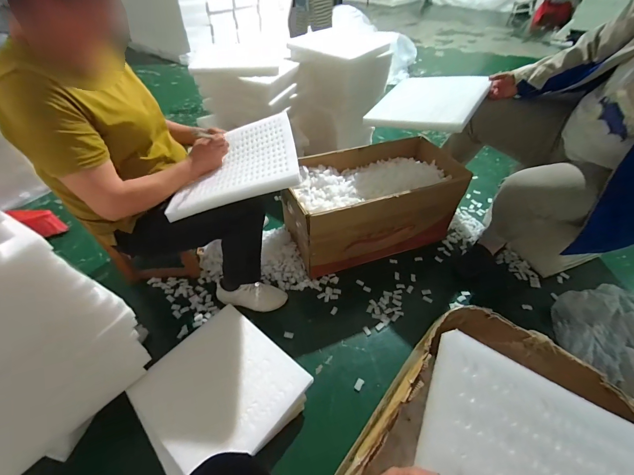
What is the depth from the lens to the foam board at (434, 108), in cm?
109.9
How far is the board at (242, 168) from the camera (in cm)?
82.6
